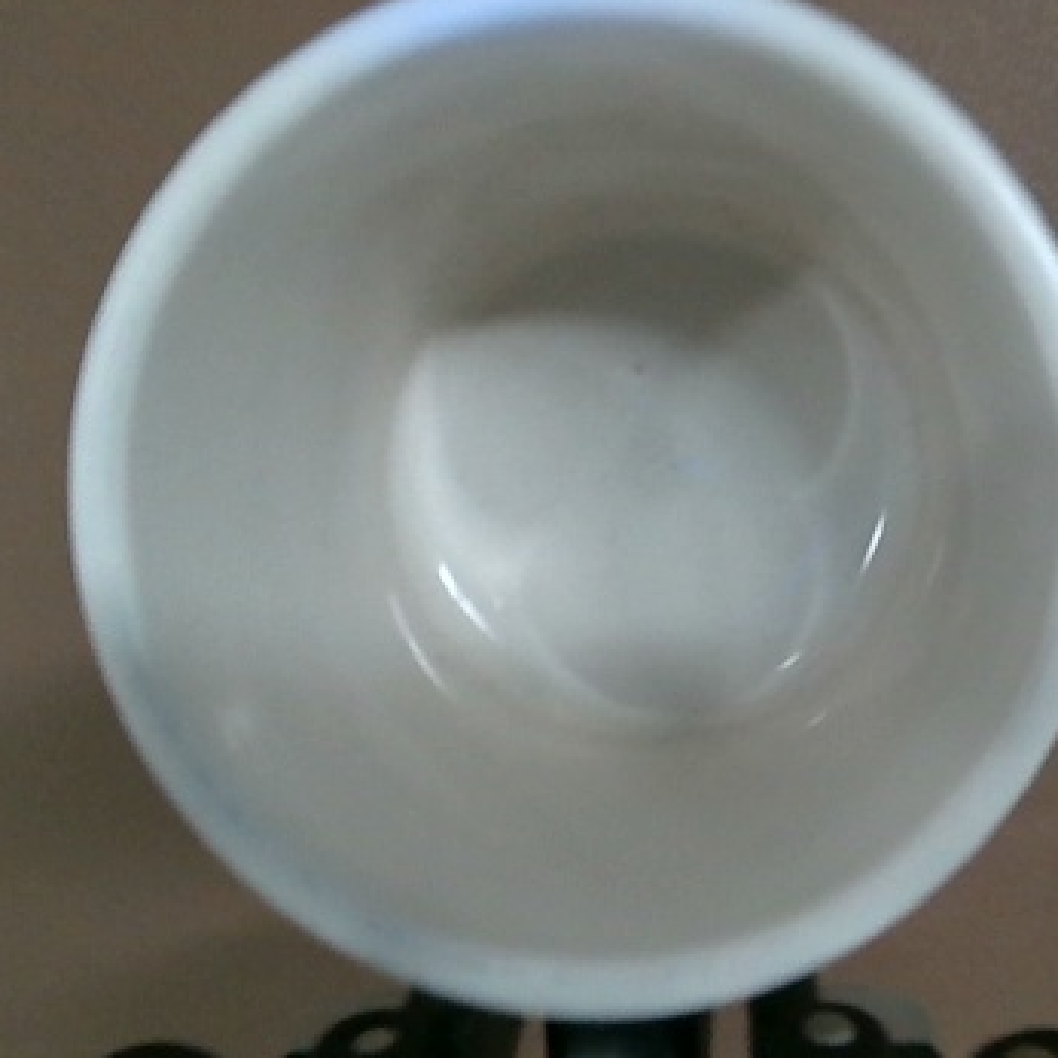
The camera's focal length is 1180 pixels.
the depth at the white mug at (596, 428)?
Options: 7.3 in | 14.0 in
7.3 in

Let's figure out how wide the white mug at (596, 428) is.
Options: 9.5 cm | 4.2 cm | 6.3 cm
9.5 cm

